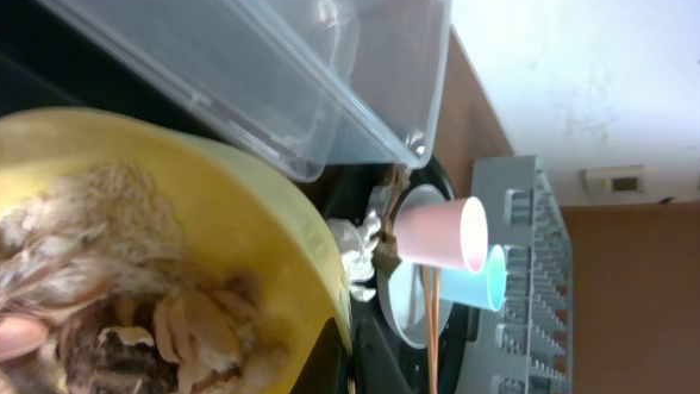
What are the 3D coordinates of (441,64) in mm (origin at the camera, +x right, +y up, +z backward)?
(70, 102, -298)

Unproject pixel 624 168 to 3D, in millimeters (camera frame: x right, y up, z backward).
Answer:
(649, 67, -899)

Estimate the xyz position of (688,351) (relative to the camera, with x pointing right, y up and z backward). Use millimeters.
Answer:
(762, -348, -848)

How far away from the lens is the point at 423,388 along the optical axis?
467 millimetres

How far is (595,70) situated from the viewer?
25.59 inches

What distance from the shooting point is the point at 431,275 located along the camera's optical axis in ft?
1.51

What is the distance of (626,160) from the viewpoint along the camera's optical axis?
868mm

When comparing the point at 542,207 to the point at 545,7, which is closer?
the point at 545,7

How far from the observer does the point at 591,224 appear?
1083mm

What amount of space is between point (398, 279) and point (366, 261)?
12.0 cm

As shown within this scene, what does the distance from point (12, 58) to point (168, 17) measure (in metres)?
0.07

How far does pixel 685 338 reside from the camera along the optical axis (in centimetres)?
86.0

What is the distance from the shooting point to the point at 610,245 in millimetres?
1032

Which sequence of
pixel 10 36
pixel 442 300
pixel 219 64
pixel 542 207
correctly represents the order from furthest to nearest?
pixel 542 207 > pixel 442 300 > pixel 219 64 > pixel 10 36

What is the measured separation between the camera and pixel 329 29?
35.4 centimetres

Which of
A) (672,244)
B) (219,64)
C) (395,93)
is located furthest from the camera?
(672,244)

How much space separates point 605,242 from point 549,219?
354 mm

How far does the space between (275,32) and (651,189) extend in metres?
1.12

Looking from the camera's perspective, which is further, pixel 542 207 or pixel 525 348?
pixel 542 207

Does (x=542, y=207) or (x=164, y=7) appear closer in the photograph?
(x=164, y=7)

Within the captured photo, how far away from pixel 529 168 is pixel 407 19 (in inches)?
15.72

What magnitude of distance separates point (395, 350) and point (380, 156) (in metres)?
0.26

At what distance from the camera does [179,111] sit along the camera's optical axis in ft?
0.76
